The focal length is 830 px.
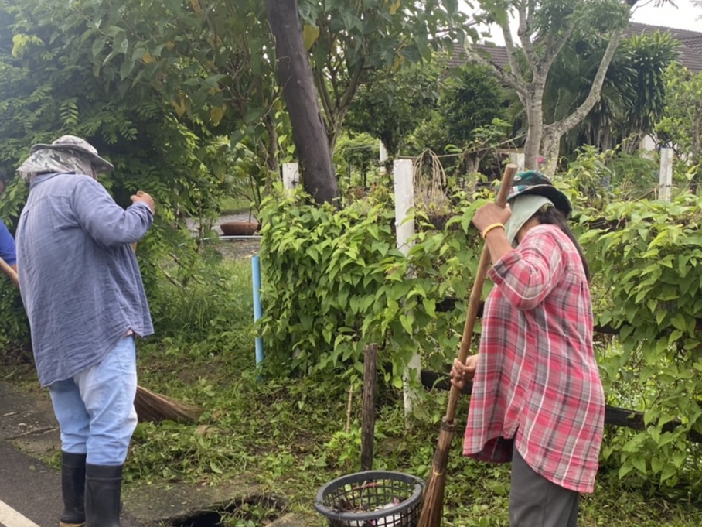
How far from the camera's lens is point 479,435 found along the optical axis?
3.12m

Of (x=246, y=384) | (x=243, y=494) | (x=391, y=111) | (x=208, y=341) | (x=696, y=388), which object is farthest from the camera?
(x=391, y=111)

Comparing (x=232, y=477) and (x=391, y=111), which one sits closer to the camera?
(x=232, y=477)

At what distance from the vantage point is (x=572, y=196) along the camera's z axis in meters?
4.60

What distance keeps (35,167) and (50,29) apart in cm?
362

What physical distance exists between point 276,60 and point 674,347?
348 cm

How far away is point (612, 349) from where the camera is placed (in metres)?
4.14

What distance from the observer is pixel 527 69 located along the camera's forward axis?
19839 millimetres

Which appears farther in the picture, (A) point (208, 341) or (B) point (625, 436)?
(A) point (208, 341)

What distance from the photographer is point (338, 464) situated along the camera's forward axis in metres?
4.75

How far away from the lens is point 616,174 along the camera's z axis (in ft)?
39.7

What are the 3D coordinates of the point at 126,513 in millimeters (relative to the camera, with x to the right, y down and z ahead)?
(-1172, 1304, 4230)

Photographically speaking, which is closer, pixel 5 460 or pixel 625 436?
pixel 625 436

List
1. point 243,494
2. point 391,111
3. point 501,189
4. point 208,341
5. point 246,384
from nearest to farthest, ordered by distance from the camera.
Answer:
point 501,189, point 243,494, point 246,384, point 208,341, point 391,111

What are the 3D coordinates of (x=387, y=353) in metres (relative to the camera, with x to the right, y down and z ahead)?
(0.22, 0.54, 4.97)

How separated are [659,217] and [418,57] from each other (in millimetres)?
3414

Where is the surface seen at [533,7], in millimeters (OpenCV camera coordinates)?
(3773, -5326, 17773)

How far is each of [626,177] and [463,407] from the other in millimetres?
3627

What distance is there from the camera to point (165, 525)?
4100 millimetres

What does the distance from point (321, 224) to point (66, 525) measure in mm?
2467

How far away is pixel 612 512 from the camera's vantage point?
397 centimetres

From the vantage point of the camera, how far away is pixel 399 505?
11.2ft

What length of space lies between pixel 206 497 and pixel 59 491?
86cm
